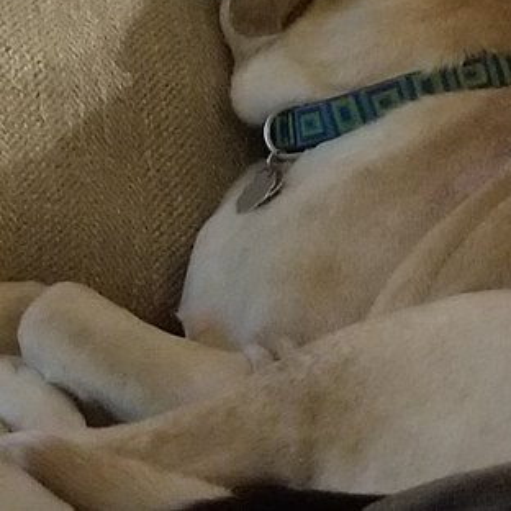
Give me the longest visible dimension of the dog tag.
approx. 0.04 m

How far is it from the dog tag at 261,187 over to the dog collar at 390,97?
approx. 0.09 m

